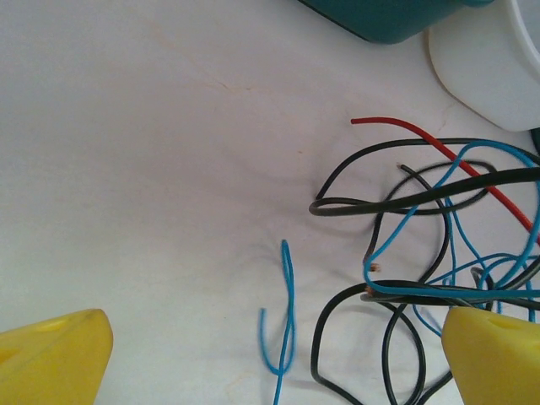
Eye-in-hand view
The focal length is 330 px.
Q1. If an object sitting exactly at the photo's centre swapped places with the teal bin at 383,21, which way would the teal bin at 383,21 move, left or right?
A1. Left.

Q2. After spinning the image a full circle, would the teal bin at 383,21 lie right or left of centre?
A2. Right.

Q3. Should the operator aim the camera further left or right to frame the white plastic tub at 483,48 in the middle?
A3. Right.

